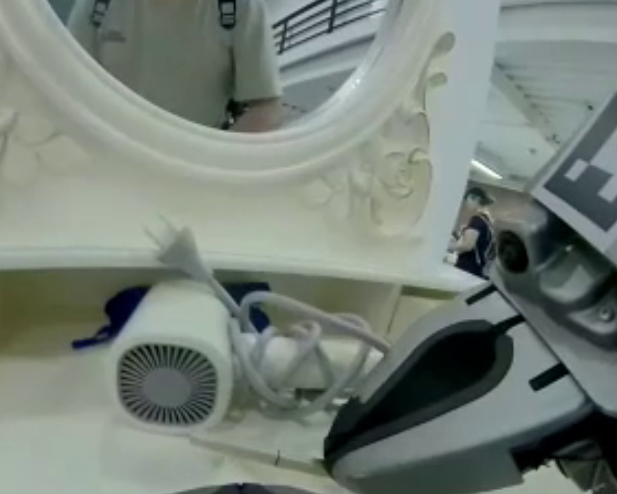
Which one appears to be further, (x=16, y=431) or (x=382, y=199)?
(x=382, y=199)

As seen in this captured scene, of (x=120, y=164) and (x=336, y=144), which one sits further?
(x=336, y=144)

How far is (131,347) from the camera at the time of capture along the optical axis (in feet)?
0.466

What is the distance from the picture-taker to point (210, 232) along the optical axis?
0.329m

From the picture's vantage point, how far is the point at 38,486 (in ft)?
0.312

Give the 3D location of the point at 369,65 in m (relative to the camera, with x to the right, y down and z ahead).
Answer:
(0.084, -0.239, 0.434)

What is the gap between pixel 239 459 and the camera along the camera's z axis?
156 mm

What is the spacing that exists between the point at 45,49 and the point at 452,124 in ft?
1.790

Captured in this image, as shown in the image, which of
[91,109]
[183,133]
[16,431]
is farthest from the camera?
[183,133]

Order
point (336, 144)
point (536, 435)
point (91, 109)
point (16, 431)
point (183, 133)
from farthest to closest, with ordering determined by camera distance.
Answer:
point (336, 144) → point (183, 133) → point (91, 109) → point (16, 431) → point (536, 435)

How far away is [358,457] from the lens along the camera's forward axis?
117 mm

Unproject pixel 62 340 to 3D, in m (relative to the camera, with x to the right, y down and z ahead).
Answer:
(-0.194, 0.069, 0.211)

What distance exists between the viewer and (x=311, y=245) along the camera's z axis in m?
0.407

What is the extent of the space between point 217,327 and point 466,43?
61.0 centimetres

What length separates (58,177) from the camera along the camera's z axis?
243 mm

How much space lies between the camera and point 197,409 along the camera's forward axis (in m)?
0.157

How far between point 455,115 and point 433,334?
493 mm

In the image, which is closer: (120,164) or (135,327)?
(135,327)

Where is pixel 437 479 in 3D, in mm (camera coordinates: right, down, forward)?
(50, 80, 101)

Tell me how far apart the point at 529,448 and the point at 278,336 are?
148mm

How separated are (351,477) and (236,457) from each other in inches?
3.05

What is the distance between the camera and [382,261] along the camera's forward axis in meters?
0.482

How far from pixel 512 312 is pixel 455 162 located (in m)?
0.490
